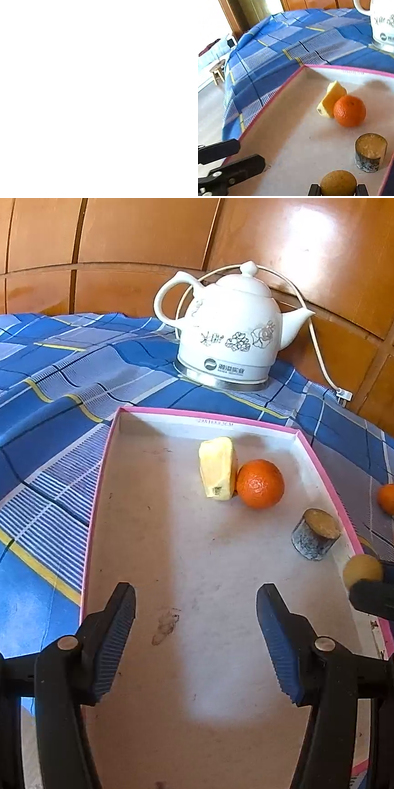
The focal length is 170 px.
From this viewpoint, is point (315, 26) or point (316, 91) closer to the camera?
point (316, 91)

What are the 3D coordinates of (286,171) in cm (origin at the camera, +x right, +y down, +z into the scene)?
(-1.3, 8.6, 19.0)

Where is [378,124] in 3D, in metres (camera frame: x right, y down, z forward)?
(0.101, 0.031, 0.190)

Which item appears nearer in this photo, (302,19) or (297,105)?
(297,105)

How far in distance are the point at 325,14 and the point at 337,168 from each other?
27.90 inches

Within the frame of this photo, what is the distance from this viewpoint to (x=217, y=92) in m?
1.921

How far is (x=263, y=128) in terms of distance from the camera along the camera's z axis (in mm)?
254

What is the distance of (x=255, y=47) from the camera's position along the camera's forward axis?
65.9cm

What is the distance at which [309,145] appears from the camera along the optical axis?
0.206 metres

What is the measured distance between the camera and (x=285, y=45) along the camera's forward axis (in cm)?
53.4

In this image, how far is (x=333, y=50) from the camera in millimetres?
389

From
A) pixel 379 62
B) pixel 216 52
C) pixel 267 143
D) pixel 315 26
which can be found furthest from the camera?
pixel 216 52

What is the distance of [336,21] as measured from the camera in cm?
58.7

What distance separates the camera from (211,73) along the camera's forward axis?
6.324ft

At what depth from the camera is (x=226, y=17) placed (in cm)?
226.2

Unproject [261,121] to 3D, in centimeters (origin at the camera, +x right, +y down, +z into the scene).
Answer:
(-5.1, 3.3, 25.3)

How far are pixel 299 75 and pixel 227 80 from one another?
0.327 m

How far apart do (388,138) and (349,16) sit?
0.580m

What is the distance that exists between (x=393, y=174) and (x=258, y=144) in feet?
0.609

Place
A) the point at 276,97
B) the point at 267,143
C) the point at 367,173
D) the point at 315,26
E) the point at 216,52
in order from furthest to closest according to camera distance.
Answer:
the point at 216,52, the point at 315,26, the point at 276,97, the point at 267,143, the point at 367,173

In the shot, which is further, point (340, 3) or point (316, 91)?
point (340, 3)

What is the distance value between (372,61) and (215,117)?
1.591m

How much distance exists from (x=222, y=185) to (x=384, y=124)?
18.9 cm
